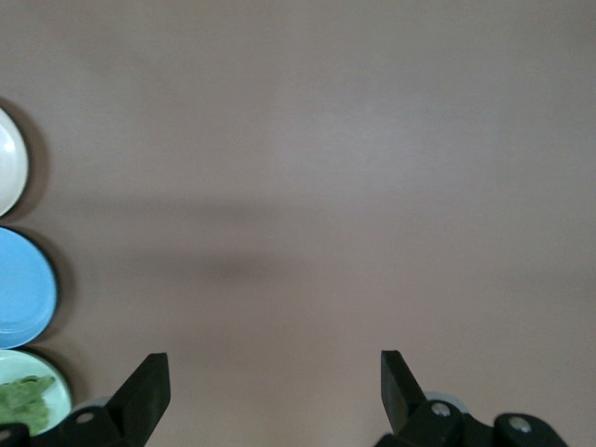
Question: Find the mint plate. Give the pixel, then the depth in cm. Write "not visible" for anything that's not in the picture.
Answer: (28, 366), 57cm

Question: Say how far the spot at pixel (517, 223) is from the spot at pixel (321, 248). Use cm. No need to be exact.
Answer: 30

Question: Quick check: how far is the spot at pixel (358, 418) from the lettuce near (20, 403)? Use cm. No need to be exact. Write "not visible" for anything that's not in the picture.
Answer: 56

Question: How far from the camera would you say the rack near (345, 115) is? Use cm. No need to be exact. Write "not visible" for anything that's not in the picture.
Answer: not visible

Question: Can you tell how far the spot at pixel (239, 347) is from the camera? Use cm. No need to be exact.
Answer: 59

